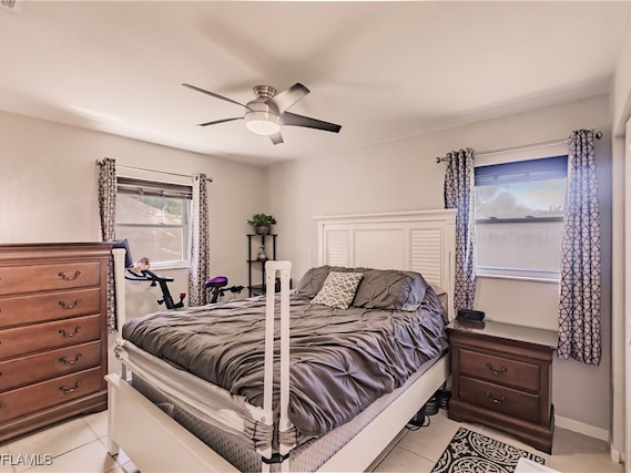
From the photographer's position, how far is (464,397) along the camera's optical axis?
255 centimetres

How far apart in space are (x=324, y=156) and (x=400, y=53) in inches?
93.9

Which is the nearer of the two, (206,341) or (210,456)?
(210,456)

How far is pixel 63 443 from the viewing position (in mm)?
2411

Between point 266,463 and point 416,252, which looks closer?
point 266,463

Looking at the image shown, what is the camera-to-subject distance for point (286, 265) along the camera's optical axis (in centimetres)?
125

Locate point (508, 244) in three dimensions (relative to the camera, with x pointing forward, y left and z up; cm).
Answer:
(279, -174, -7)

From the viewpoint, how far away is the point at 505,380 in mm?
2348

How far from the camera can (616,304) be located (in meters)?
2.07

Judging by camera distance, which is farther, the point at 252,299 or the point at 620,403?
the point at 252,299

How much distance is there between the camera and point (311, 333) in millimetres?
2039

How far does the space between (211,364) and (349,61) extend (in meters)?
1.92

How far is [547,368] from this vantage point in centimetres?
218

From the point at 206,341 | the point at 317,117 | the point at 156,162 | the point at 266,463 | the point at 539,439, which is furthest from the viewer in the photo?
the point at 156,162

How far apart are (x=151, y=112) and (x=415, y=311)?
2.87 metres

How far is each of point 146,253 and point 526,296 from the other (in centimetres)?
396

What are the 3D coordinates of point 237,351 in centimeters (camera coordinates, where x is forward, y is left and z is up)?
(163, 39, -58)

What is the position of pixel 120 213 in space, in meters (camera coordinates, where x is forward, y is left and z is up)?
(3.63, 2.15, 0.26)

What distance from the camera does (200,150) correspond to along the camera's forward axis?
406cm

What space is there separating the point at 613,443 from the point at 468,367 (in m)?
0.97

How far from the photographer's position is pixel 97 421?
270 centimetres

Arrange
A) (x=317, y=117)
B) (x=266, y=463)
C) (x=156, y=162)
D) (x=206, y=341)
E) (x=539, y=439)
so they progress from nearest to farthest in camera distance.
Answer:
(x=266, y=463), (x=206, y=341), (x=539, y=439), (x=317, y=117), (x=156, y=162)

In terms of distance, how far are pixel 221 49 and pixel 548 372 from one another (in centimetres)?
304
